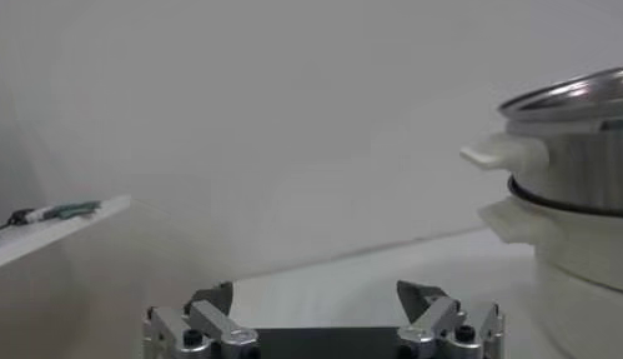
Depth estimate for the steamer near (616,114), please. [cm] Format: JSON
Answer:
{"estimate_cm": 24.5}
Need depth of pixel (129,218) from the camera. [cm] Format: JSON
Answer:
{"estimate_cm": 75.7}
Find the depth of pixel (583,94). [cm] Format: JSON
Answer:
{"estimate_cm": 43.2}
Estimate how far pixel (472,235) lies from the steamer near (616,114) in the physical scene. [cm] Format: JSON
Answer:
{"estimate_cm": 46.7}
